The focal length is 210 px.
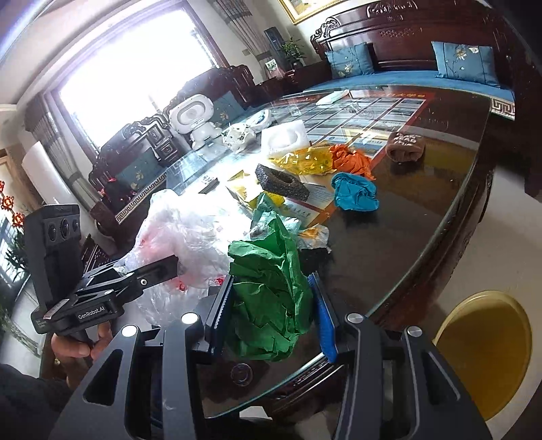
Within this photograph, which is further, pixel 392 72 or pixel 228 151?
pixel 392 72

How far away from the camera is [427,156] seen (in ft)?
0.784

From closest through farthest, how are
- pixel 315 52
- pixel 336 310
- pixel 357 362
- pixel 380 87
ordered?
pixel 357 362
pixel 336 310
pixel 380 87
pixel 315 52

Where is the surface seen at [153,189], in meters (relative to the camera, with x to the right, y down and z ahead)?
(-1.041, -0.346, 1.649)

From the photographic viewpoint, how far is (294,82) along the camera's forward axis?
160.4cm

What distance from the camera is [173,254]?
15.5 centimetres

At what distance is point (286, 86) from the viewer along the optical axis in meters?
1.692

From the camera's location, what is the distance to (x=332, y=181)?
236 millimetres

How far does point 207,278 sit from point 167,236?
1.85 inches

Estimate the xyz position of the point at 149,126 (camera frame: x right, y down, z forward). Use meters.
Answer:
(-1.328, -1.118, 1.837)

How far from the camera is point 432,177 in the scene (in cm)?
21.0

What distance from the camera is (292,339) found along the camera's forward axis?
0.320 feet

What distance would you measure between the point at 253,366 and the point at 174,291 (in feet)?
0.323

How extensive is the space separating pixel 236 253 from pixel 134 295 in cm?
9.7

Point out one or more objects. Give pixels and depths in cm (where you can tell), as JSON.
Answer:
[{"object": "glass-topped table", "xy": [423, 210]}, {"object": "black foam block", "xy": [282, 181], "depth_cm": 27.2}, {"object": "white foam block", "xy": [285, 137], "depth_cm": 36.5}, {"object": "orange paper wad", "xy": [350, 159], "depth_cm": 23.0}, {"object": "green snack wrapper", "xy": [271, 219]}, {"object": "yellow bin", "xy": [484, 351]}]

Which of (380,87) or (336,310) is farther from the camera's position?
(380,87)

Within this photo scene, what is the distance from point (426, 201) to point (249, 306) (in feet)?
0.744

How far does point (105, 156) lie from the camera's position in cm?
170.1
